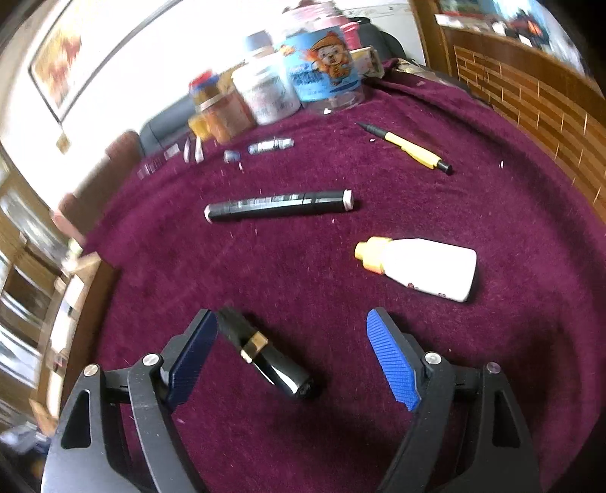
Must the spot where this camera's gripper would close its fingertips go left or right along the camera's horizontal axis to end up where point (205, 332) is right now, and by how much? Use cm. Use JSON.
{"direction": "left", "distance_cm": 3.8}

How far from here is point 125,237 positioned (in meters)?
0.32

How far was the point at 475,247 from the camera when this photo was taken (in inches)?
4.49

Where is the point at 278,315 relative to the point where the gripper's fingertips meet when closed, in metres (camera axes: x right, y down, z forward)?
(-0.009, 0.005, 0.013)

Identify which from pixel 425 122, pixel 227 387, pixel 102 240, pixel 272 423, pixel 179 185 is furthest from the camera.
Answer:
pixel 102 240

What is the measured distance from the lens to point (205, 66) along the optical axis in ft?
3.71

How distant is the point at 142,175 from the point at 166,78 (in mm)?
1316

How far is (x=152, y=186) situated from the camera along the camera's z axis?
1.298 ft

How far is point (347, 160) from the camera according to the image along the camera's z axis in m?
0.21

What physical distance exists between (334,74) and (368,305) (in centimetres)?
28.2

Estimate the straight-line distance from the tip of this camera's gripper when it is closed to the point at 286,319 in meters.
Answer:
0.01

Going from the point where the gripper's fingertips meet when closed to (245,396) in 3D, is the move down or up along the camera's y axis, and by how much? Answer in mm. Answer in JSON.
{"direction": "down", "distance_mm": 51}

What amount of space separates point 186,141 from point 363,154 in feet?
1.48

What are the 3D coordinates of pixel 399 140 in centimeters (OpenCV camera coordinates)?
(10.3, -10.4, 18.8)

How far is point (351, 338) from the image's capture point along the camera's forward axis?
0.385ft

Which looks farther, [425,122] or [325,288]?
[425,122]

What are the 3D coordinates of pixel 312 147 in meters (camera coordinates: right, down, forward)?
(0.024, -0.114, 0.244)

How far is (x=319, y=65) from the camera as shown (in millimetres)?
227

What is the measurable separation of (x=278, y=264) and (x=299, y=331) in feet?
0.17

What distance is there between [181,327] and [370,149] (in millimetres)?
235

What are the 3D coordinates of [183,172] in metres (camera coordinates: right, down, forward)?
(-0.186, -0.133, 0.359)

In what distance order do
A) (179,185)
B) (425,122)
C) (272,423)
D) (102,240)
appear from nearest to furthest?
(272,423) < (425,122) < (179,185) < (102,240)

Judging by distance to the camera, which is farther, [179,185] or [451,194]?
[179,185]

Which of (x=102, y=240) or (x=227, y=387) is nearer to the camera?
(x=227, y=387)

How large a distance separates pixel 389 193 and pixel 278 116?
25.2 centimetres

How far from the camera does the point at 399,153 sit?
7.39 inches

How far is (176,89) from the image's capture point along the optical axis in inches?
48.52
